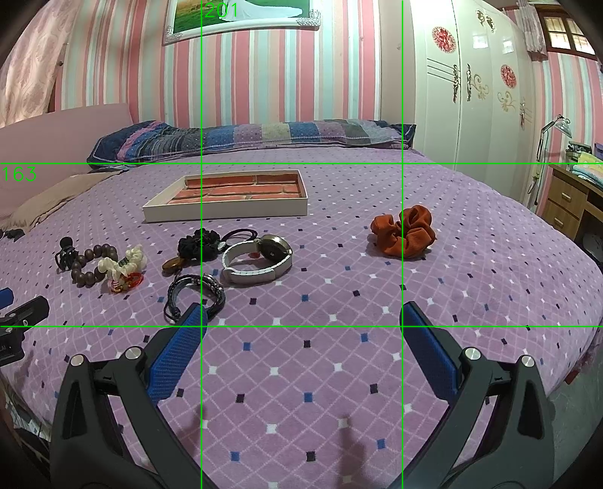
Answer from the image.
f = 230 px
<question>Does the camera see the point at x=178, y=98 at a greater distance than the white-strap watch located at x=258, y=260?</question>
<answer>Yes</answer>
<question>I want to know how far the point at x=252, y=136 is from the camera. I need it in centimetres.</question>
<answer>121.2 centimeters</answer>
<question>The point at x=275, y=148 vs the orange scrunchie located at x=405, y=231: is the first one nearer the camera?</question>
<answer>No</answer>
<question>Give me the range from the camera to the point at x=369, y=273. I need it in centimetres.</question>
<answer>26.2 centimeters</answer>
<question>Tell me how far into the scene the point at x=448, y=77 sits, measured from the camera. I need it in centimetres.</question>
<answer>107.0 centimeters</answer>
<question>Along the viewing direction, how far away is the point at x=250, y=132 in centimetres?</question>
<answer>121.8 centimeters</answer>
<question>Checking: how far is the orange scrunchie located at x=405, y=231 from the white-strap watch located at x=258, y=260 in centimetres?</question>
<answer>20.2 centimeters</answer>
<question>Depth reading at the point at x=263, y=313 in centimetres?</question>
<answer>21.5 centimeters</answer>
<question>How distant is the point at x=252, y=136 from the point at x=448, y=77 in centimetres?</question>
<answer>141.0 centimeters</answer>
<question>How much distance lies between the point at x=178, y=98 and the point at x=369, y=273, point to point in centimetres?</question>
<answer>211.3 centimeters</answer>
